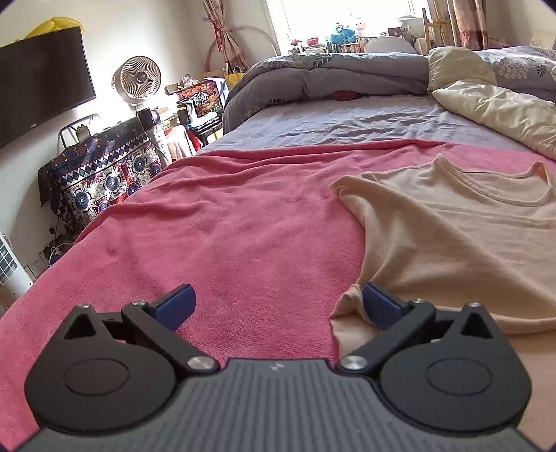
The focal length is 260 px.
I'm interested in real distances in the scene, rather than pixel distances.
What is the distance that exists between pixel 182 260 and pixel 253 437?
19.1 centimetres

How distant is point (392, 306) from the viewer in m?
0.099

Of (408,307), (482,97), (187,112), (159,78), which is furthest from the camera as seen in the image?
(187,112)

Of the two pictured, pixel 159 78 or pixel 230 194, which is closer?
pixel 230 194

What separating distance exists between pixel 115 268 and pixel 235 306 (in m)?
0.140

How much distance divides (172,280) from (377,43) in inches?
71.05

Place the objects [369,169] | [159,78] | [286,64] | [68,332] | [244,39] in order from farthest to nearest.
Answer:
[244,39] > [159,78] > [286,64] > [369,169] > [68,332]

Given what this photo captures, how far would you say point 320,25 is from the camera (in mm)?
2264

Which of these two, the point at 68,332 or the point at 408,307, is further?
the point at 408,307

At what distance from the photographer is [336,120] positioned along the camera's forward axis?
55.4 cm

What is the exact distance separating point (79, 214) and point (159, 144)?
0.619 metres

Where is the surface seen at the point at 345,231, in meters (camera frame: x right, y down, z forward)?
(0.053, 0.004, 0.204)

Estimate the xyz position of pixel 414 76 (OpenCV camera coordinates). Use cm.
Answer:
(45.9, -50.8, 68.6)

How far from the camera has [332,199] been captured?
0.819 feet

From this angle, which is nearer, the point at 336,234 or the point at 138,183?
the point at 336,234

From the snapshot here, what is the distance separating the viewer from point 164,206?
0.981 feet

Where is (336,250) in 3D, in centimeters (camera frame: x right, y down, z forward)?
(4.2, 1.8, 18.7)

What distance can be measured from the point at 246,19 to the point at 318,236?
2.537 m

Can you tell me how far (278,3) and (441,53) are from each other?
236.4 centimetres

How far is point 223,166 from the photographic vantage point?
0.388 metres

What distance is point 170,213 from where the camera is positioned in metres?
0.293

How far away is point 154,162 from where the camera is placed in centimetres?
133.4

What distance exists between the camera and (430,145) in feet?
1.109
